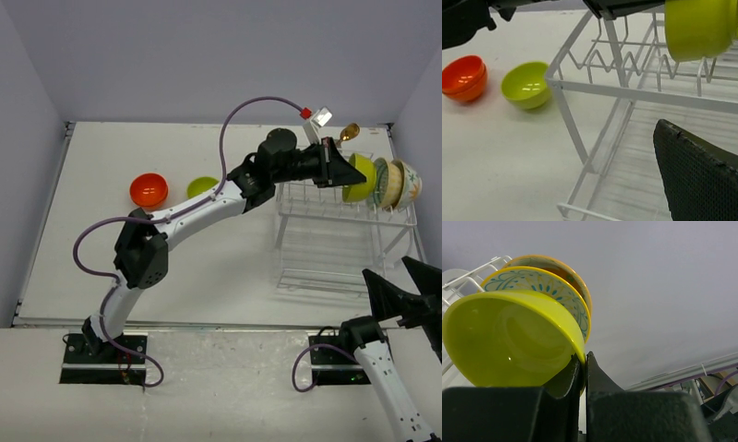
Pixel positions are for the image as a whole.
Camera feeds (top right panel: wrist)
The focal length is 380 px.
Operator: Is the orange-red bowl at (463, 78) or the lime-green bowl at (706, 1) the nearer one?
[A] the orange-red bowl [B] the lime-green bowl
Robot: [B] the lime-green bowl
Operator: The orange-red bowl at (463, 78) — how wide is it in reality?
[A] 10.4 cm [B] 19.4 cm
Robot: [A] 10.4 cm
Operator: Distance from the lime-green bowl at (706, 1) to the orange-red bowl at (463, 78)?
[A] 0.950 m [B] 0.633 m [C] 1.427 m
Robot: [B] 0.633 m
